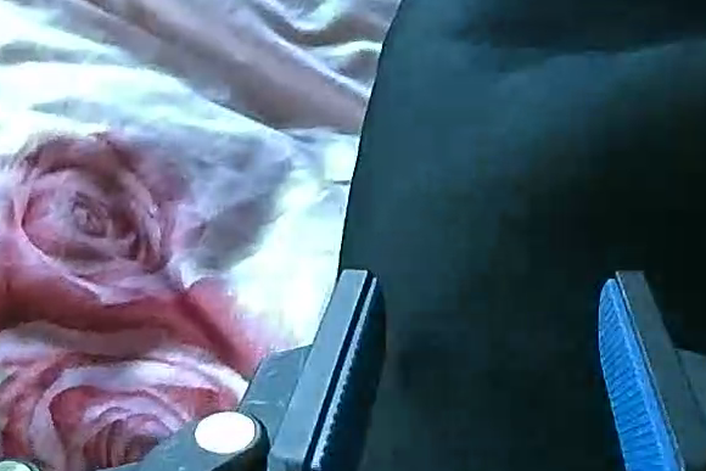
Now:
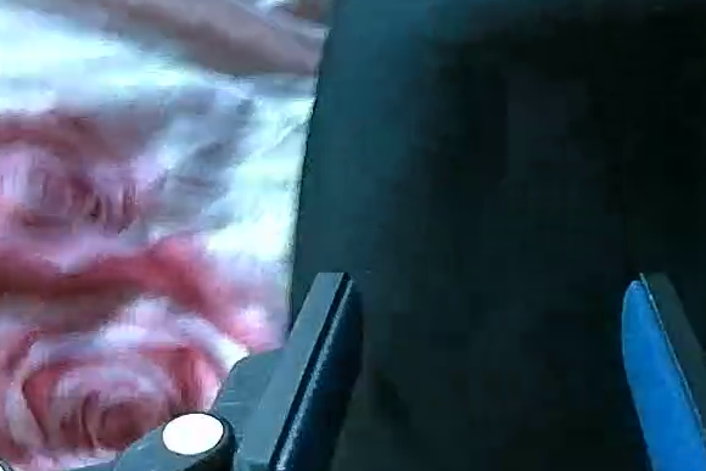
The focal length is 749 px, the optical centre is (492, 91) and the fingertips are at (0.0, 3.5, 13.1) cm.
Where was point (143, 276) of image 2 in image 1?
[176, 320]
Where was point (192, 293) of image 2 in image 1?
[222, 343]
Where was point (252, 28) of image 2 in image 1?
[301, 80]
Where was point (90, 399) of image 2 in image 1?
[116, 427]
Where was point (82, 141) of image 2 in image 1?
[126, 175]
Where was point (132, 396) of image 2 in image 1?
[156, 430]
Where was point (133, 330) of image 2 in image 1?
[163, 368]
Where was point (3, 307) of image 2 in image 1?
[38, 330]
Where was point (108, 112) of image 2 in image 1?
[155, 149]
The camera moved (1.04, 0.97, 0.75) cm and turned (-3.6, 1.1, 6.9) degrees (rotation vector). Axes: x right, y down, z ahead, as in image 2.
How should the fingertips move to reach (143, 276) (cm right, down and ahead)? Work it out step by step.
Same point in image 1: (176, 320)
Lens distortion: too large to triangulate
Depth by eye ≈ 17.1 cm
Right of the camera ≈ -8.8 cm
Down from the camera ≈ 4.7 cm
Offset = (right, down, depth) − fingertips = (-8.8, 4.7, 17.1) − (0.0, 3.5, 13.1) = (-8.8, 1.2, 4.0) cm
If I closed now, would that point be between the fingertips? no
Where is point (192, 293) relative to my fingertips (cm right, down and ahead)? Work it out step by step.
Same point in image 1: (222, 343)
Lens distortion: too large to triangulate
Depth by eye ≈ 17.1 cm
Right of the camera ≈ -7.4 cm
Down from the camera ≈ 5.0 cm
Offset = (right, down, depth) − fingertips = (-7.4, 5.0, 17.1) − (0.0, 3.5, 13.1) = (-7.4, 1.5, 4.0) cm
If I closed now, would that point be between the fingertips? no
